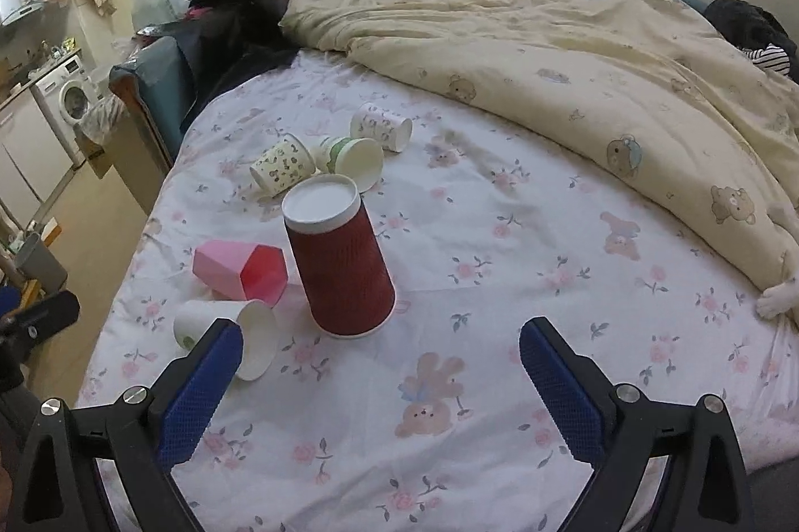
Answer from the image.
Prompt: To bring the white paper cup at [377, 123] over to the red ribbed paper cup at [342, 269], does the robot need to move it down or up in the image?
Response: down

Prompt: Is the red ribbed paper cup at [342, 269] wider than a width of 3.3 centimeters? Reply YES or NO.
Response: YES

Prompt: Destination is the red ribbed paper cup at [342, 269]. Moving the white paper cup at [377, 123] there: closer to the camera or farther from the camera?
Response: closer

